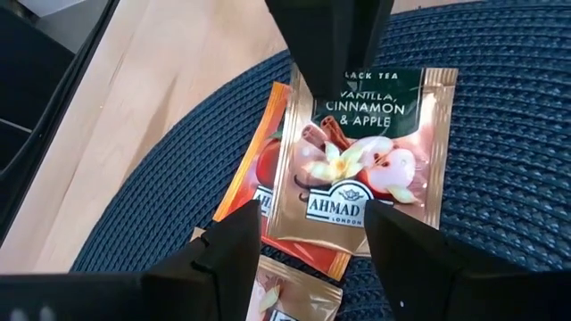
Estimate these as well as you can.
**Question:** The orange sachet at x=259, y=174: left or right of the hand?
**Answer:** I'd say left.

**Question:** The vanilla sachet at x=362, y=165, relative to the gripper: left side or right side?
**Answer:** Right, no doubt.

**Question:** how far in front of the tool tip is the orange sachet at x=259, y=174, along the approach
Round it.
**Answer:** About 3cm.

